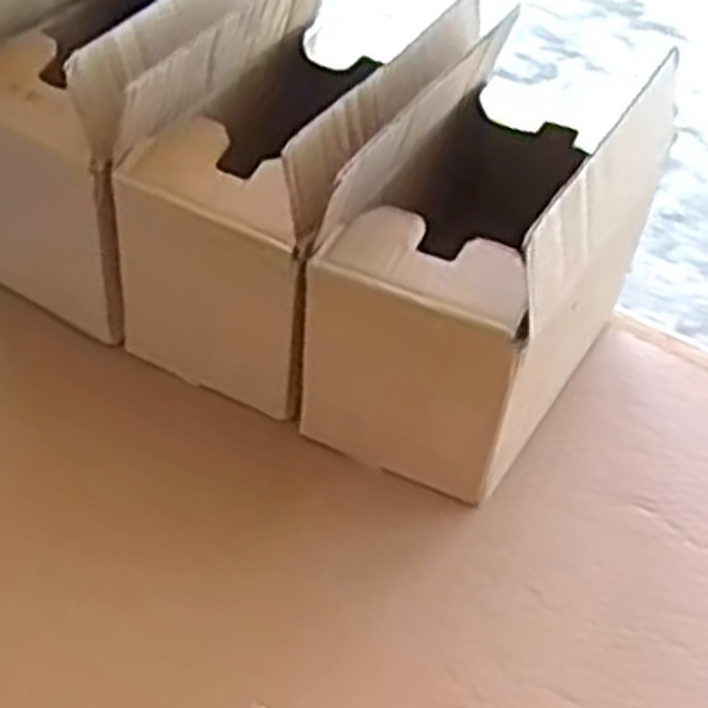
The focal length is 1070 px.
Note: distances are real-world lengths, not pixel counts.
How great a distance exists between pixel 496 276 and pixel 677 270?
1530 mm

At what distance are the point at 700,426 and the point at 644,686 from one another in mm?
201

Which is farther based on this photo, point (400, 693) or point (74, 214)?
point (74, 214)

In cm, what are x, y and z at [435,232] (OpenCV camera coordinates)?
(6.0, -9.0, 78.9)

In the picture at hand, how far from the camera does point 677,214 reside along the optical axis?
217.2cm

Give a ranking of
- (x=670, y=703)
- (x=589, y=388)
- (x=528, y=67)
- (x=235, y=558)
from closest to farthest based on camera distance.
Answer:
(x=670, y=703) < (x=235, y=558) < (x=589, y=388) < (x=528, y=67)

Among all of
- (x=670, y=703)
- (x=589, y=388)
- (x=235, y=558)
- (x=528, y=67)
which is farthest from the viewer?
(x=528, y=67)

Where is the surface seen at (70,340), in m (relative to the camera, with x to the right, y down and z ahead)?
(-0.197, -0.009, 0.739)

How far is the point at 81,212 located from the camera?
69.2cm

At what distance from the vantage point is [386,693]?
60.6cm

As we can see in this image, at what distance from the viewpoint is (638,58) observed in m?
2.61

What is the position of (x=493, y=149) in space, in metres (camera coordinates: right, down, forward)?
(0.099, -0.146, 0.768)

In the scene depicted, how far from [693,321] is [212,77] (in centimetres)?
149.5

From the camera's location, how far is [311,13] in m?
0.74

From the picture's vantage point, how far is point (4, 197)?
72.4cm

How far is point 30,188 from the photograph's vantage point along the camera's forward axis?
71.0 centimetres

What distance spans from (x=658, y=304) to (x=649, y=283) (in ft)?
0.16

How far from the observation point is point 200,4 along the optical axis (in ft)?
2.18

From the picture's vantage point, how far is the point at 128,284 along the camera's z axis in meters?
0.70

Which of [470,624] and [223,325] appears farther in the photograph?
[223,325]

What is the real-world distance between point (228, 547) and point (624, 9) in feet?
7.82

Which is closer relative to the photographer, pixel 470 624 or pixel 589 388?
pixel 470 624

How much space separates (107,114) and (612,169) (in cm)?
29.3
